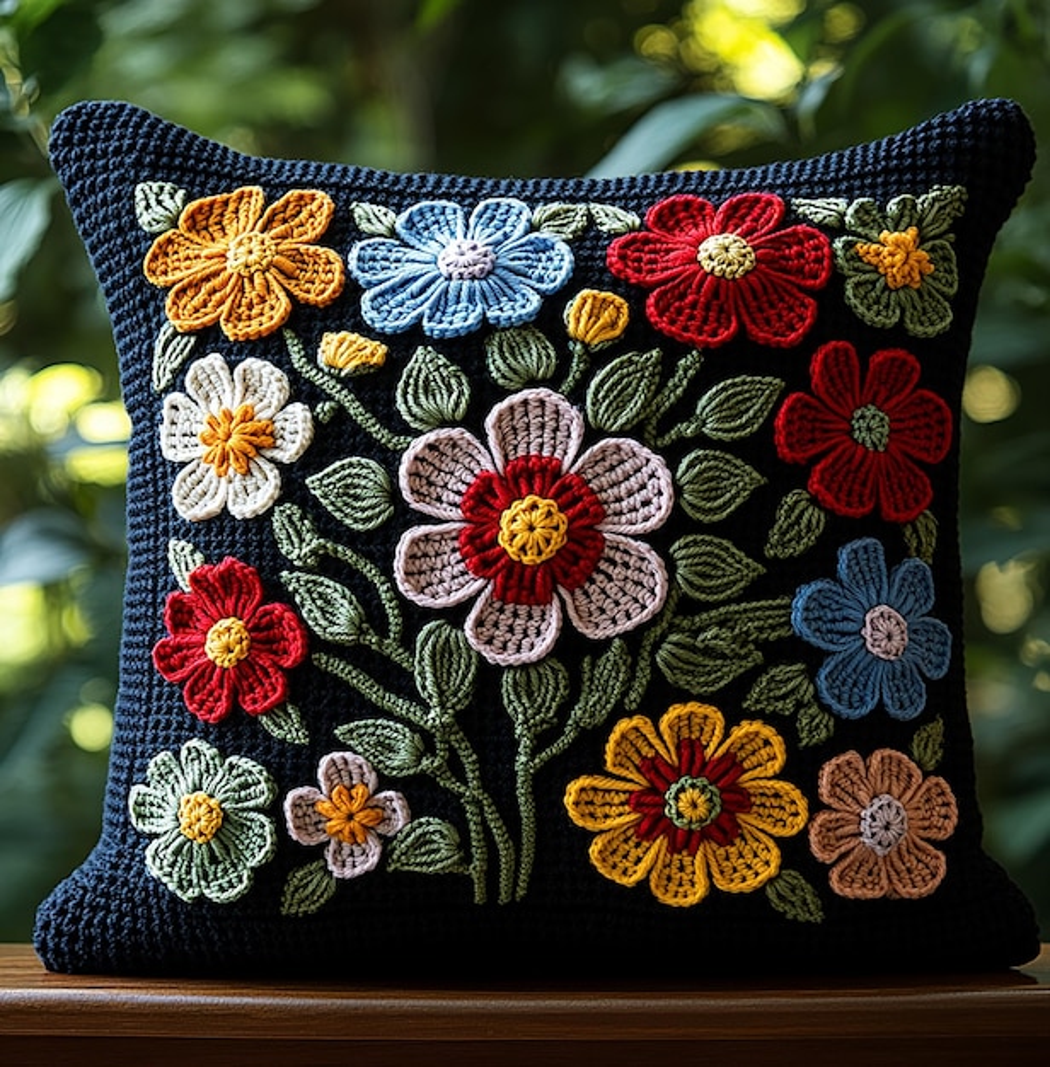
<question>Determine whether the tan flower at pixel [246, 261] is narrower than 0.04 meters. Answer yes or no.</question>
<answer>No.</answer>
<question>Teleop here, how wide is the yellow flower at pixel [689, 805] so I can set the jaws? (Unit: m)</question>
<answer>0.108 meters.</answer>
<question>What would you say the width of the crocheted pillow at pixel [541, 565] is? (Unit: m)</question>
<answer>0.380 meters.</answer>
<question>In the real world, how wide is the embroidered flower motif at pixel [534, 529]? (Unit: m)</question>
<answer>0.124 meters.</answer>
